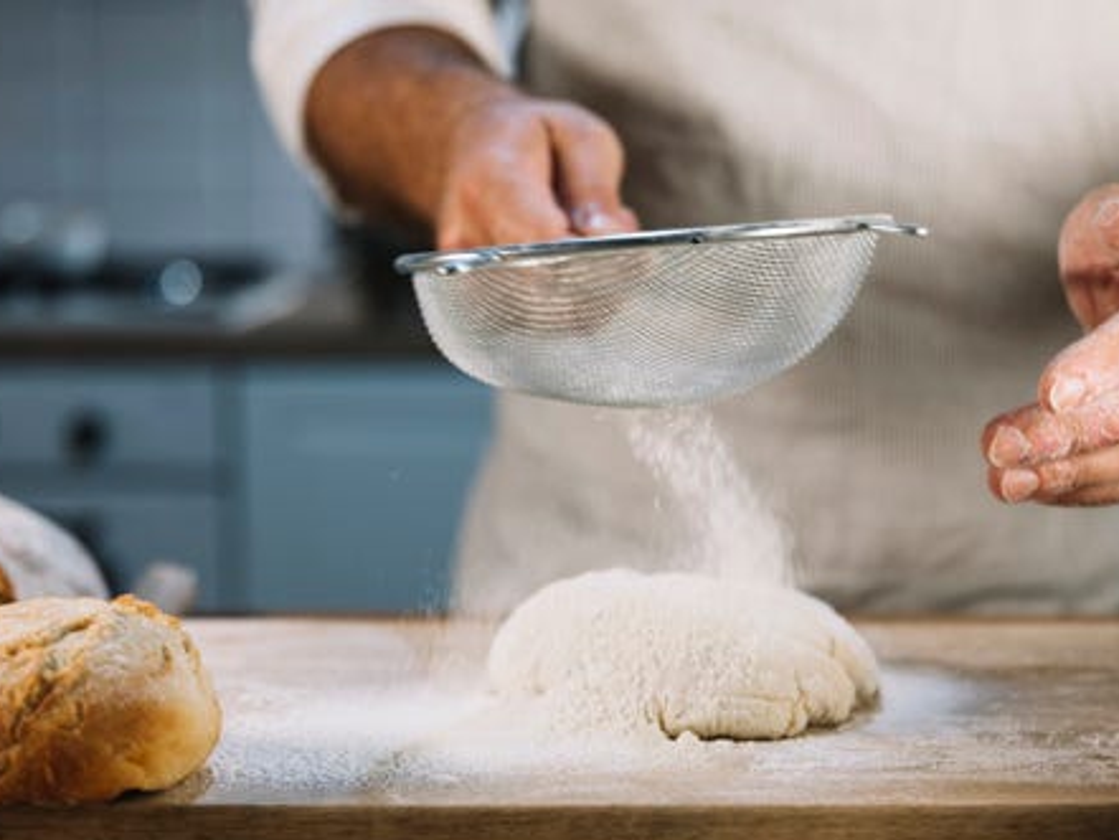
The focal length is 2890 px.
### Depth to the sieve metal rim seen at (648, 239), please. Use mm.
approx. 1095 mm

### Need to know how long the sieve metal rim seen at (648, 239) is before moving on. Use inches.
approx. 8.1 in

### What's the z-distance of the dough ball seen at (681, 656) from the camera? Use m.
approx. 1.111 m

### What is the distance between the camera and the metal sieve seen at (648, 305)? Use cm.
approx. 114.5 cm

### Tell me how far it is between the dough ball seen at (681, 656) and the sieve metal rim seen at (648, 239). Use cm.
approx. 16.0 cm

